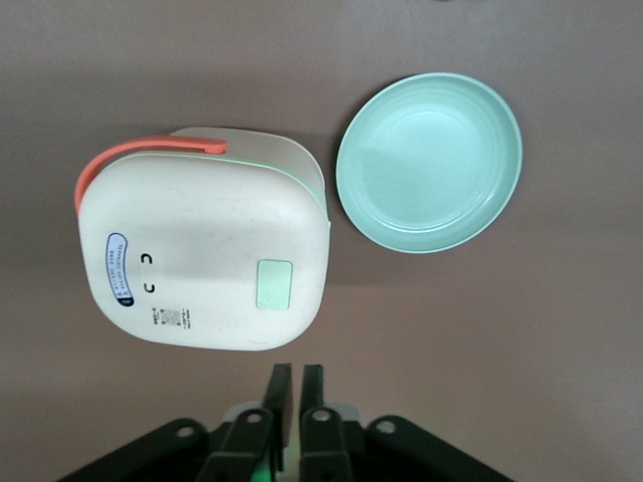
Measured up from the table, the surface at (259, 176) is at 0.169 meters.
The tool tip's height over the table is 0.318 meters.
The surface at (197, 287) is 0.186 meters above the table.
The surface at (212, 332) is 0.186 meters above the table.
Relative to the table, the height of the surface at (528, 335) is 0.000 meters.
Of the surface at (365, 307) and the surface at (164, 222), the surface at (365, 307) is lower.
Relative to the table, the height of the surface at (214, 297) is 0.187 meters.
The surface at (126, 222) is 0.185 meters above the table.
